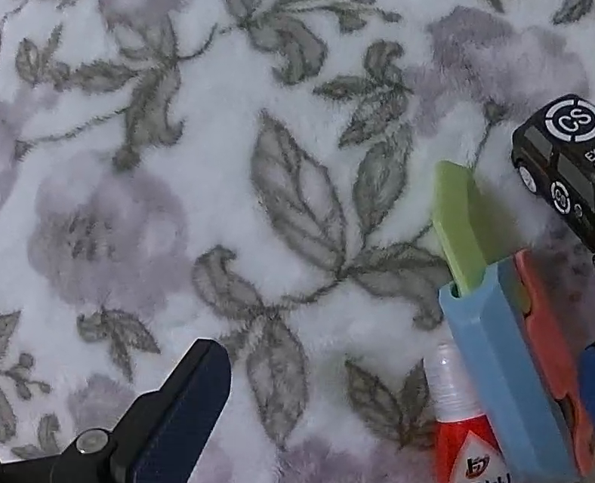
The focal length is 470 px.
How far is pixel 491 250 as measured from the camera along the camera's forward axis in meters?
0.122

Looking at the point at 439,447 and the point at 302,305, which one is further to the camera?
the point at 302,305

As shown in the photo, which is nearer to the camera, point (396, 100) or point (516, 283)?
point (516, 283)

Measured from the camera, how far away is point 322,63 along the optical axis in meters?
0.159

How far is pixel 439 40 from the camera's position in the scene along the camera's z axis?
0.154 metres

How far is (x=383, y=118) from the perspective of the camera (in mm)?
153

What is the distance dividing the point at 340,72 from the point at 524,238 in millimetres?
87

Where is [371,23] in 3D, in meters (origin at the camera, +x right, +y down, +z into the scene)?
(0.025, -0.081, 0.158)

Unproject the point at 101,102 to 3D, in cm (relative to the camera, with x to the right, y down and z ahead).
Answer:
(-8.2, -5.4, 17.1)

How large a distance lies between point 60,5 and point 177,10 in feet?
0.235

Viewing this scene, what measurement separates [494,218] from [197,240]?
101 mm

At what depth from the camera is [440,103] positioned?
151 millimetres

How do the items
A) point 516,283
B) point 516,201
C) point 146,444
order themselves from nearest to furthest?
point 146,444
point 516,283
point 516,201

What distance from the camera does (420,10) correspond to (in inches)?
6.16

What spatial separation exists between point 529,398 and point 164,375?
11.7cm

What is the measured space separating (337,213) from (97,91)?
0.367 ft

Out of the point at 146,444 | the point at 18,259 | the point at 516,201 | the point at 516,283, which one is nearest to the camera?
the point at 146,444

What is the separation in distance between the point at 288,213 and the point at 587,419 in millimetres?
116

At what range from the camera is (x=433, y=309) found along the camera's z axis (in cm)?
14.3

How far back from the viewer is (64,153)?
17.1 cm

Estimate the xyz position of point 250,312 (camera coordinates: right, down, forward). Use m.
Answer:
(-0.016, 0.023, 0.151)

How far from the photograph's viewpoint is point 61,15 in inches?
7.19

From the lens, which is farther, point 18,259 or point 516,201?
point 18,259
